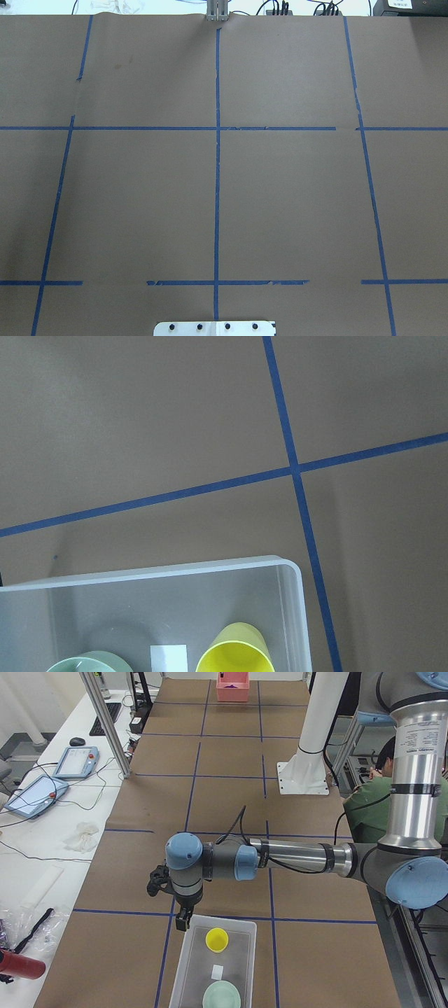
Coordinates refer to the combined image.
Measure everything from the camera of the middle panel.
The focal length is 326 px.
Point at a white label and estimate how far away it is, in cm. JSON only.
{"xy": [169, 659], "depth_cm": 39.5}
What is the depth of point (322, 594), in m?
0.38
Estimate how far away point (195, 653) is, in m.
0.39
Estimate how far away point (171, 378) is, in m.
0.40
